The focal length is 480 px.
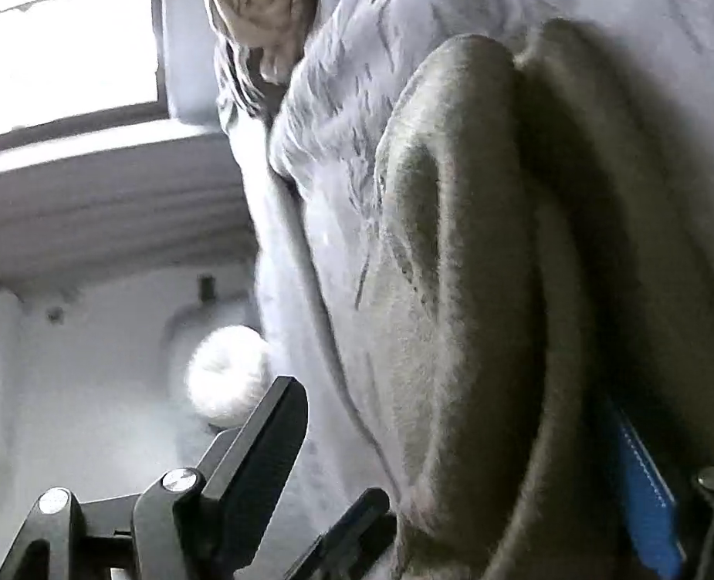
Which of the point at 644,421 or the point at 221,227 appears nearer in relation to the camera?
the point at 644,421

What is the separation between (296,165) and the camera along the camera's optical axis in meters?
0.605

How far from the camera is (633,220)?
0.339 feet

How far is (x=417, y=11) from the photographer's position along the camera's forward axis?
0.679 feet

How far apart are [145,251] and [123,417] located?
31.35 inches

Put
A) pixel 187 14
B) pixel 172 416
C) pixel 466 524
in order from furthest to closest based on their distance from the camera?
1. pixel 172 416
2. pixel 187 14
3. pixel 466 524

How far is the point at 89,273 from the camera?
216.2 cm

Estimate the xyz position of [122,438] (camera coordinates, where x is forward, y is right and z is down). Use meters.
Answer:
(1.855, -1.051, 0.646)

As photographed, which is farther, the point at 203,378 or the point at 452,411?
the point at 203,378

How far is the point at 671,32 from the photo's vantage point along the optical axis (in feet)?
0.288

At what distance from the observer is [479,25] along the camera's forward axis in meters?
0.170

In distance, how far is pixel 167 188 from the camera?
6.396ft

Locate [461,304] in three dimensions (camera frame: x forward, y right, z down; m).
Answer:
(0.113, 0.025, 0.003)

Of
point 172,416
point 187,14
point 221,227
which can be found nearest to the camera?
point 187,14

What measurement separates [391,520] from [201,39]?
5.968 feet

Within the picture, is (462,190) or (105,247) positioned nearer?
(462,190)

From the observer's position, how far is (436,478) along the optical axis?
0.113 metres

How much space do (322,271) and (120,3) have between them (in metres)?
1.648

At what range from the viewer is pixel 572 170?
0.120m

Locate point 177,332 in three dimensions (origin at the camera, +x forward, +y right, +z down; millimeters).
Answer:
(2129, -847, 200)

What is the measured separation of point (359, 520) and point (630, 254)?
19.1 cm

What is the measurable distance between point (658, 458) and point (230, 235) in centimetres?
238.2

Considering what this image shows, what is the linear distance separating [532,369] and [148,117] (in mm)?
2165
